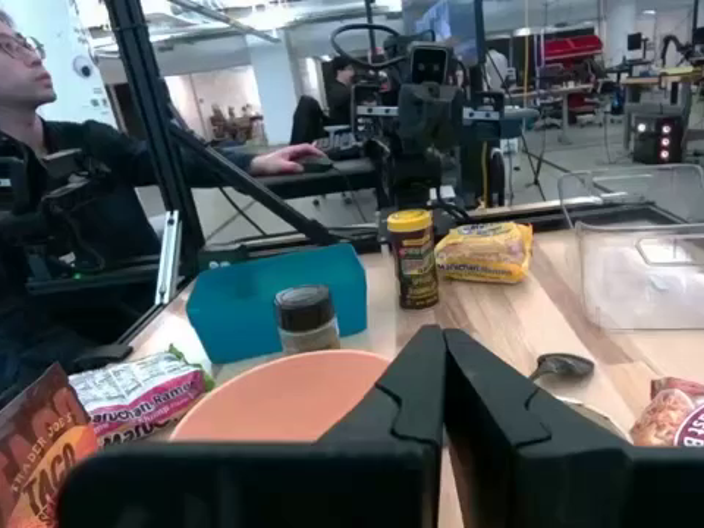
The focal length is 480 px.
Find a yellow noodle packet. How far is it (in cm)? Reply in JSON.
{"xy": [484, 250], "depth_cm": 58.3}
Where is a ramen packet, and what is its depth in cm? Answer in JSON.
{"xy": [697, 417], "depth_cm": 26.5}
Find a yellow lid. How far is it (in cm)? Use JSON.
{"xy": [409, 220], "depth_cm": 51.9}
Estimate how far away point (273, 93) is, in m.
3.870
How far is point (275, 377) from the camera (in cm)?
32.7
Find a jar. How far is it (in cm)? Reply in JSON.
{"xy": [308, 332], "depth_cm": 35.1}
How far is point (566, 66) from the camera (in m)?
3.949
